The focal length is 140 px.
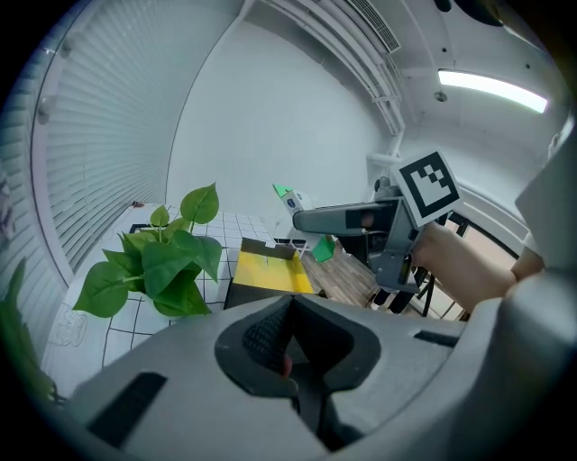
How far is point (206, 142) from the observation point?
3.154ft

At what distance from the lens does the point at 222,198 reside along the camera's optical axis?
4.574ft

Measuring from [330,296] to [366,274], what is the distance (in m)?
1.268

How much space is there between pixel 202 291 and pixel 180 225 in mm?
168

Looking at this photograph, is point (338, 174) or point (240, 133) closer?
point (240, 133)

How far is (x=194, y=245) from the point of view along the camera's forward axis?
13.4cm

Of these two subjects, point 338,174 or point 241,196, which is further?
point 338,174

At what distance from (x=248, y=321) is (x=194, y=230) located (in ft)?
1.625

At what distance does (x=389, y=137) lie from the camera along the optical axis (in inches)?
83.36

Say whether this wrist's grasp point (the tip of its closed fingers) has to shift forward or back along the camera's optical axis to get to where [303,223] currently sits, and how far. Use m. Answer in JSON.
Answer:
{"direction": "forward", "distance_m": 0.050}

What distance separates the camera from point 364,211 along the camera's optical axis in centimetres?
13.0

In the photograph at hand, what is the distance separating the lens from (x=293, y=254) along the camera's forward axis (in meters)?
0.486

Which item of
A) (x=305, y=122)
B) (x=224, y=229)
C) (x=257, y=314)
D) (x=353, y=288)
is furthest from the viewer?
(x=353, y=288)

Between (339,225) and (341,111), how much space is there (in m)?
2.312

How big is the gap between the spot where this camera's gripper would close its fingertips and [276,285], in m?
0.275

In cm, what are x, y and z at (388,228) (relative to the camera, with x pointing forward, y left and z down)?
(12.4, -10.3, -0.2)

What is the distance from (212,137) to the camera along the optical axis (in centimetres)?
96.8

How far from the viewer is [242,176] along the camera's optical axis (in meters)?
1.408

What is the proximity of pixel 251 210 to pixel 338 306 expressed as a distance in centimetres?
169.6

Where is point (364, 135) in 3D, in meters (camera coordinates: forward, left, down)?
(1.907, -1.304, -1.643)

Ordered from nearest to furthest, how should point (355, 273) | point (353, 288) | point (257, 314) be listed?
1. point (257, 314)
2. point (353, 288)
3. point (355, 273)

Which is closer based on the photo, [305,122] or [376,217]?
[376,217]

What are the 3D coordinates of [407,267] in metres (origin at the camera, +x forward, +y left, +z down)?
(0.135, -0.147, 0.047)

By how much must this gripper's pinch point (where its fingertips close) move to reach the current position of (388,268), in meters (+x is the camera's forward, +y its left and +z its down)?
(0.029, -0.110, -0.006)

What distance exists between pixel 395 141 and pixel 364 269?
101.14 inches

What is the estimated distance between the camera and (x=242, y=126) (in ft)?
3.646

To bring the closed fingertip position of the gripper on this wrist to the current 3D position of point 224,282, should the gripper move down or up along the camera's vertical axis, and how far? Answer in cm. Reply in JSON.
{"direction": "down", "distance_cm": 7.6}
